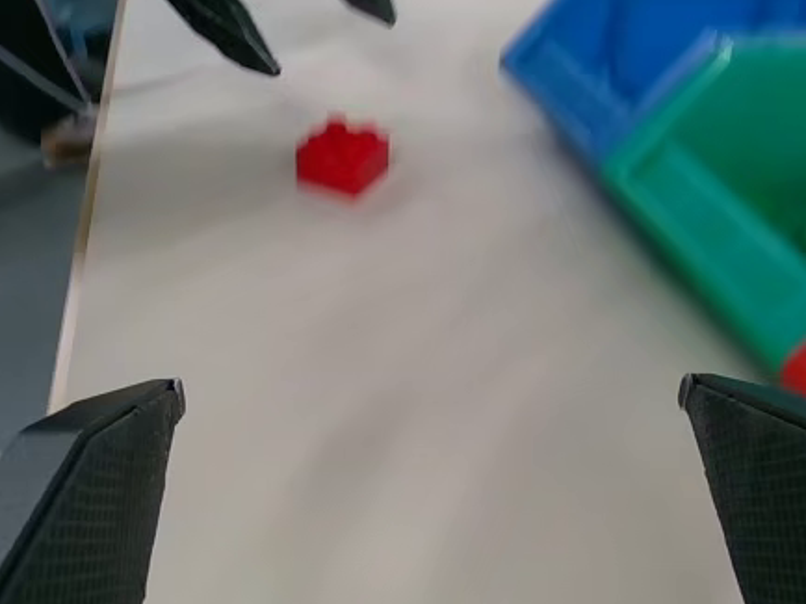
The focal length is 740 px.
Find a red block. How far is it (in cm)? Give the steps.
Position in the image: (344, 160)
Endpoints: (303, 143), (384, 170)
Size in pixels = √((384 − 303)² + (170 − 143)²) = 85 px
Real size ≈ 3.7 cm
Distance from the camera = focal length × real size ÷ size in pixels = 740 × 3.7 ÷ 85 = 32.2 cm
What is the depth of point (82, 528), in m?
0.067
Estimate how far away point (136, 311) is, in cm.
25.5
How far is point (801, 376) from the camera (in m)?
0.205
